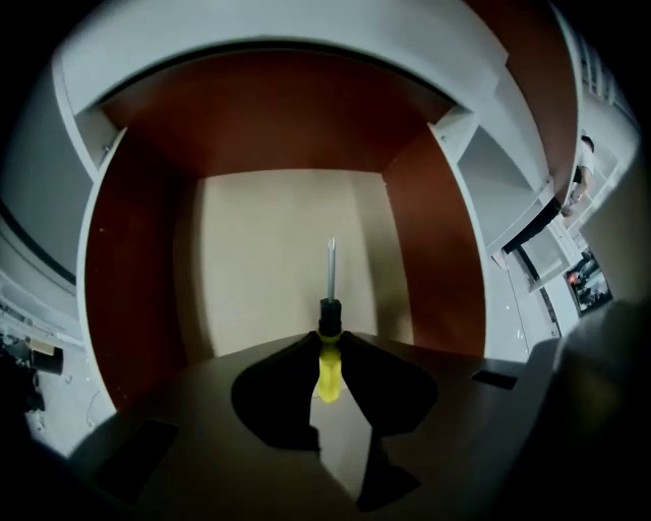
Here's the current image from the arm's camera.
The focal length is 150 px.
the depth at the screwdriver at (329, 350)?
Measured from the camera, the screwdriver at (329, 350) is 9.9 cm away.
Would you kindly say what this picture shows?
A fisheye view from a gripper shows a yellow and black screwdriver held between dark fingers in front of an open compartment with reddish-brown sides and a beige inner surface, with a person in the room to the right.
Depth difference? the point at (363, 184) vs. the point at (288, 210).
Seen from the camera, the point at (363, 184) lies further off than the point at (288, 210) by about 2.6 cm.
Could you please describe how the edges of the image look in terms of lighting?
Dark, with heavy vignetting
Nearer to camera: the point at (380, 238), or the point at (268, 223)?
Of the point at (380, 238) and the point at (268, 223), nearest the camera position is the point at (268, 223).
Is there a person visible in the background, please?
Yes, on the right side.
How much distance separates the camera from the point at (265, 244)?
The camera sees the point at (265, 244) at a depth of 14.4 cm.
